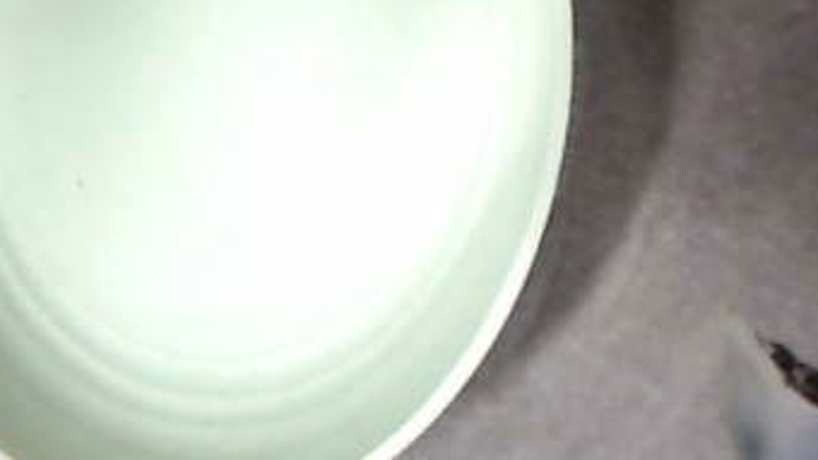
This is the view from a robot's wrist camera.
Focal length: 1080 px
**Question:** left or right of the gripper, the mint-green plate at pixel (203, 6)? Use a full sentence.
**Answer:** The mint-green plate at pixel (203, 6) lies to the gripper's left.

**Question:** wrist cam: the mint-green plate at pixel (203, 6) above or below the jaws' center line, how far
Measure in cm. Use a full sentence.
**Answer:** In the end effector frame, the vertical misalignment between the approach axis and the mint-green plate at pixel (203, 6) is 1.3cm up.

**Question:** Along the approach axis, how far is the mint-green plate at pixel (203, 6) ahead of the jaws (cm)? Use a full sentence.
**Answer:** In the gripper's forward direction, the gap from the tips to the mint-green plate at pixel (203, 6) measures 12.9cm.

